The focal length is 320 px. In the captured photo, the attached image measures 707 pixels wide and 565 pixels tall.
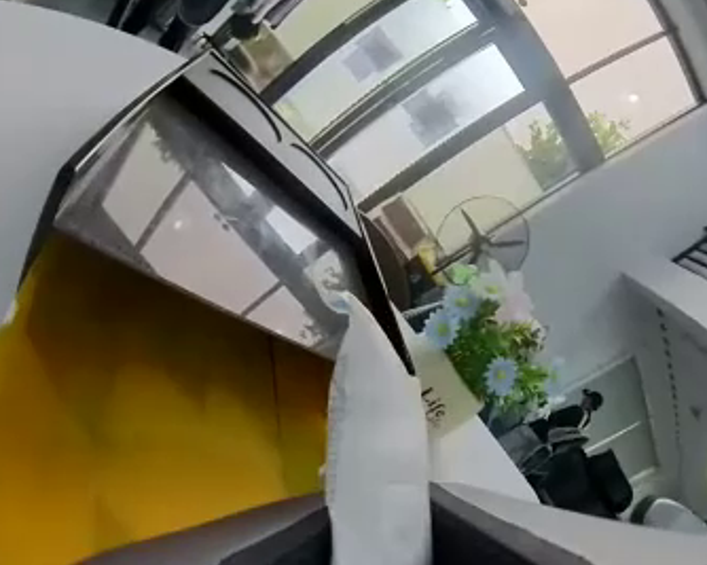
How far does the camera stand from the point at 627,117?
255.3 centimetres

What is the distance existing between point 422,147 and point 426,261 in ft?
3.885

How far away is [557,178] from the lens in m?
2.948

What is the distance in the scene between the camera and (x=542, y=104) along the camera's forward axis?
2732 millimetres

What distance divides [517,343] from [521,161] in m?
3.380

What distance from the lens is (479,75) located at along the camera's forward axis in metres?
2.763

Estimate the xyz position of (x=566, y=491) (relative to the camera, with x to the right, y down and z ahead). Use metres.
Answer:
(0.944, 0.928, 1.053)

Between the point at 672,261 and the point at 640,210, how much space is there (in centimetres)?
74.5

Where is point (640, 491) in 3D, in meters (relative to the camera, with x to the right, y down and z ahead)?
(4.989, 3.571, 3.535)

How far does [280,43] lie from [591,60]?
310.0cm

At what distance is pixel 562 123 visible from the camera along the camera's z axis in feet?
9.027

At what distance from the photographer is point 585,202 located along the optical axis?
269.9cm

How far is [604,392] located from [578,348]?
0.888m

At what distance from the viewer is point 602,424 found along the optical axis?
338.7cm

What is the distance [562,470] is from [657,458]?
200.58 inches

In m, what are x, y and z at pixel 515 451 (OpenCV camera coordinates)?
(1.880, 1.970, 3.117)

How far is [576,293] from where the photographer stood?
2.994 m

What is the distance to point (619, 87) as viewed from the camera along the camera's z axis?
2473 mm
